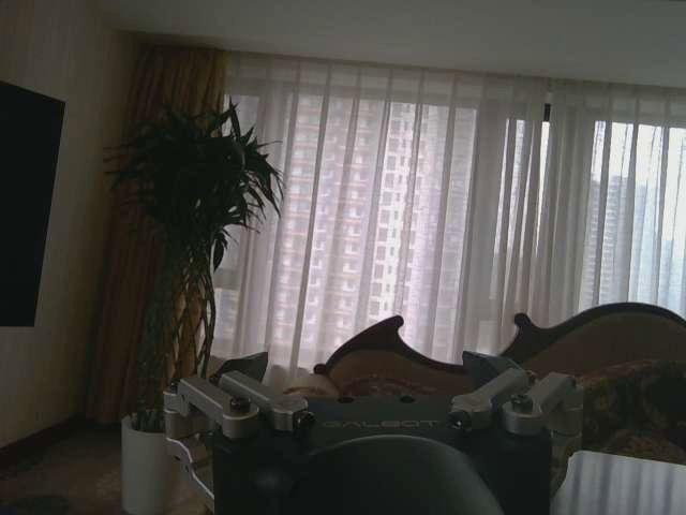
<question>What is the distance between the camera and the surface at (422, 240)? Use m.</question>
<answer>2.47 m</answer>
<question>Let me know the depth of the surface at (612, 313). Use m.</question>
<answer>1.81 m</answer>
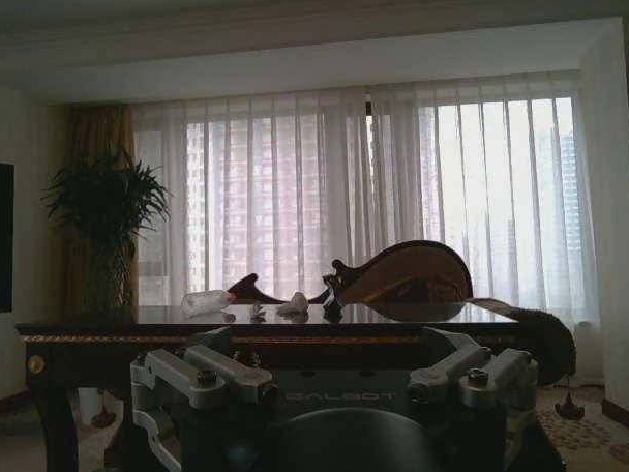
<question>What is the distance between the camera and the surface at (277, 139)? Use m.</question>
<answer>3.24 m</answer>
<question>Let me know the depth of the surface at (602, 438). Use m.</question>
<answer>2.14 m</answer>
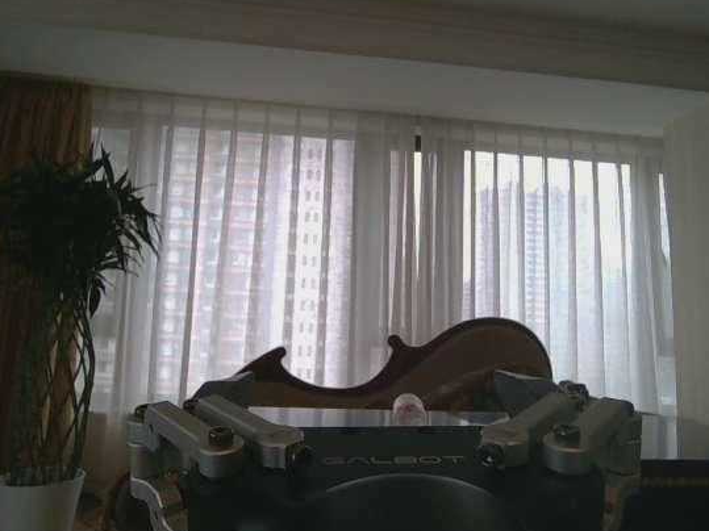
<question>What is the distance between the camera and the surface at (272, 259)? Use m.</question>
<answer>3.04 m</answer>
<question>Let me know the depth of the surface at (547, 310). Use m.</question>
<answer>3.26 m</answer>
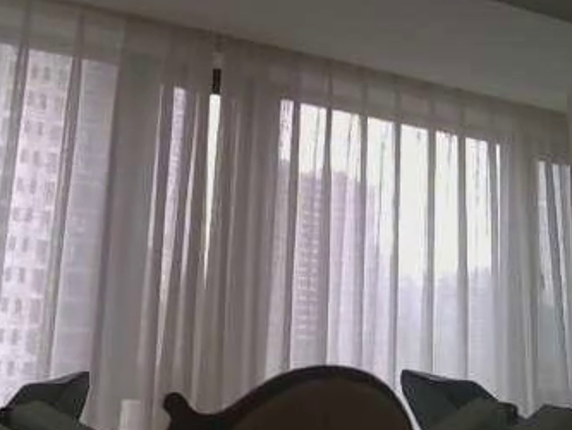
<question>What is the distance between the camera and the surface at (97, 49)? Use m.</question>
<answer>2.51 m</answer>
<question>Let me know the depth of the surface at (548, 334). Use m.</question>
<answer>3.25 m</answer>
